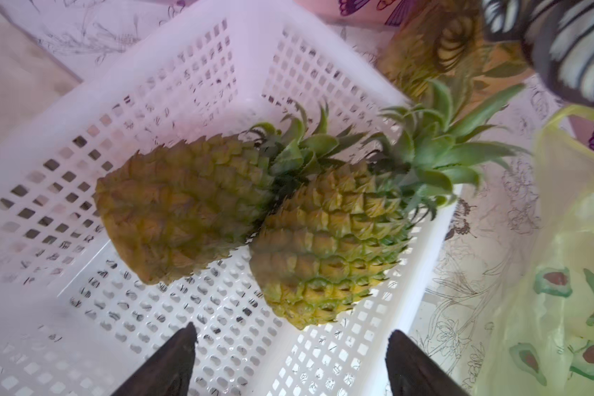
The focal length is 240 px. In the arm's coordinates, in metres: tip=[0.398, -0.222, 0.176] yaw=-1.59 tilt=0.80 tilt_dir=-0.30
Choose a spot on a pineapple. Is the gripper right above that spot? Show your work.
Pineapple: pixel (328, 244)
Where the gripper would land: (249, 308)
Error right in the image ≈ 0.039 m
Error up in the image ≈ 0.046 m
Image right, in the arm's axes = (cos(yaw), sin(yaw)) = (cos(-1.59), sin(-1.59)) = (-0.019, -1.000)
Image up, in the arm's axes = (-sin(yaw), cos(yaw)) = (1.000, -0.019)
Move = error right · image right + error up · image up = 0.039 · (-0.019, -1.000) + 0.046 · (1.000, -0.019) = (0.045, -0.040) m
New position = tip + move = (0.398, -0.222) + (0.045, -0.040) = (0.443, -0.262) m
Length of the move = √(0.045² + (-0.040)²) = 0.060 m
Lined up (within 0.02 m)? 0.060 ≥ 0.02, so no
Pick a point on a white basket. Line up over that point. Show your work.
White basket: pixel (66, 323)
Where the gripper would land: (249, 308)
Error right in the image ≈ -0.153 m
Error up in the image ≈ -0.008 m
Image right, in the arm's axes = (cos(yaw), sin(yaw)) = (cos(-1.59), sin(-1.59)) = (-0.019, -1.000)
Image up, in the arm's axes = (-sin(yaw), cos(yaw)) = (1.000, -0.019)
Move = error right · image right + error up · image up = -0.153 · (-0.019, -1.000) + (-0.008) · (1.000, -0.019) = (-0.005, 0.153) m
New position = tip + move = (0.398, -0.222) + (-0.005, 0.153) = (0.393, -0.069) m
Length of the move = √((-0.005)² + 0.153²) = 0.153 m
Lined up to begin with (within 0.02 m)? 0.153 ≥ 0.02, so no
